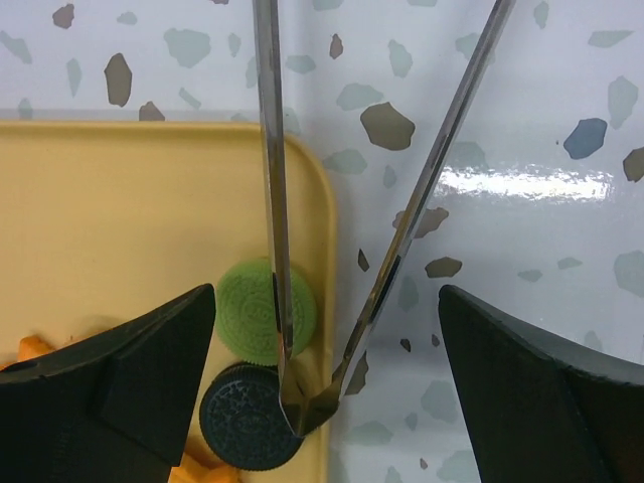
Q: Which is nearer in depth, pixel 383,330 or pixel 480,393?
A: Pixel 480,393.
Q: What distance separates pixel 118,132 from the camera?
A: 158 millimeters.
Q: Measure pixel 270,33 to pixel 383,330, straight line.
A: 125 millimeters.
Q: Is pixel 619,349 in excess of 330 millimeters from the lens? Return a boolean.
A: False
Q: Say the depth of pixel 183,118.
A: 161 millimeters.
Q: the depth at pixel 270,33?
A: 150 millimeters.
